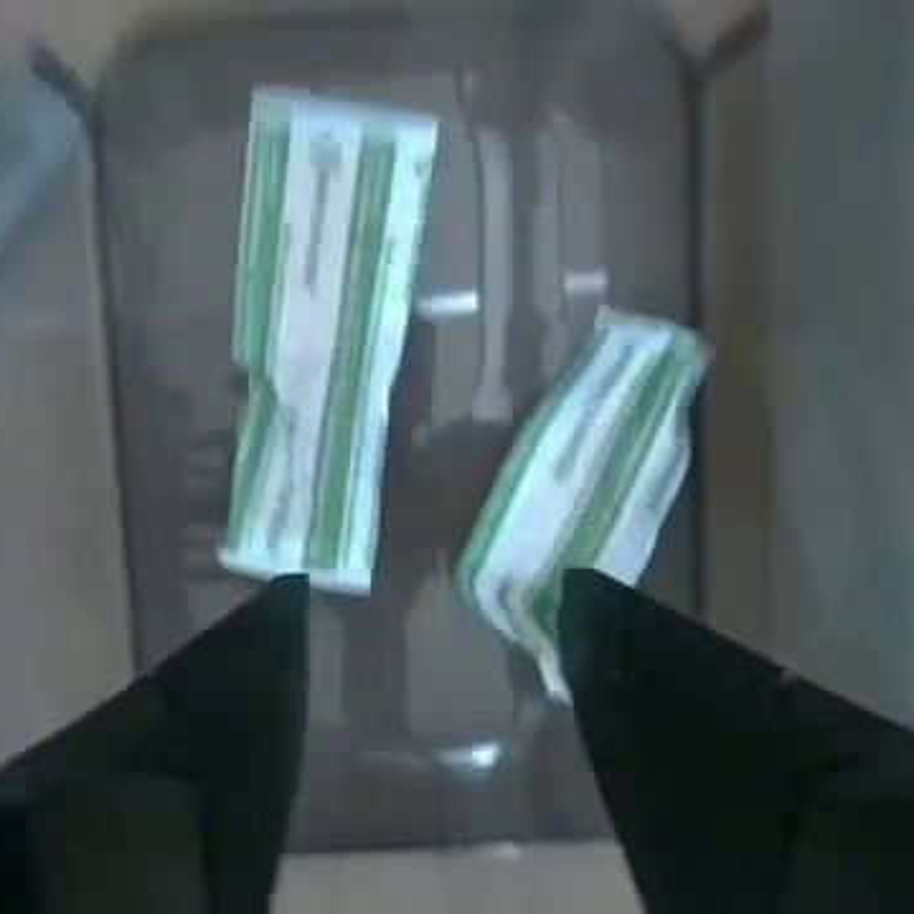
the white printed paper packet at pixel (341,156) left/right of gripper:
Left.
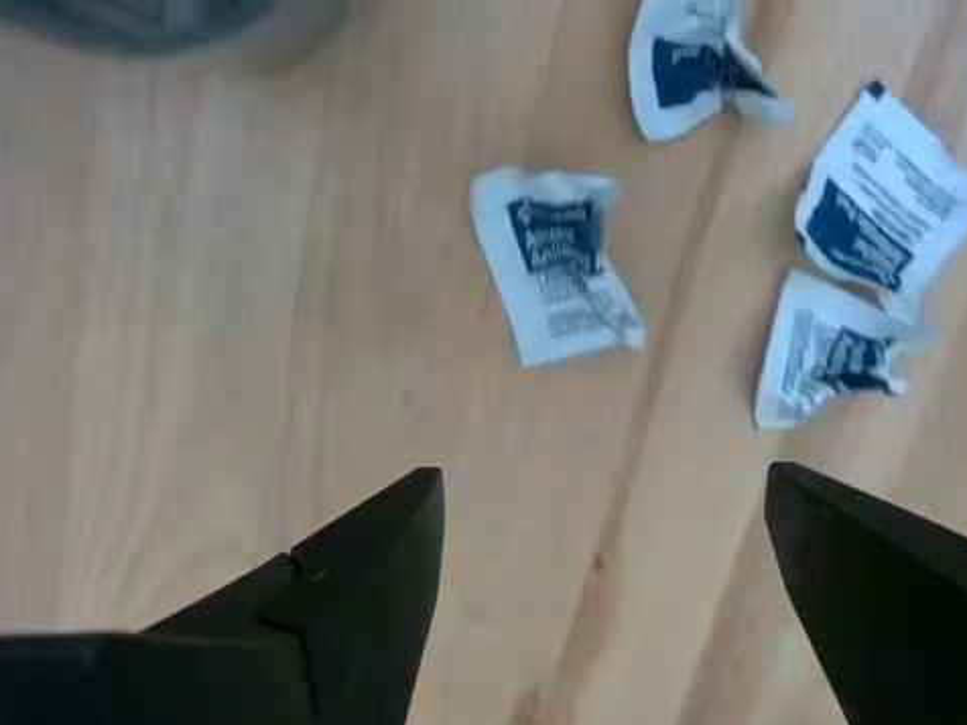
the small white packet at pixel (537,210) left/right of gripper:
Left.
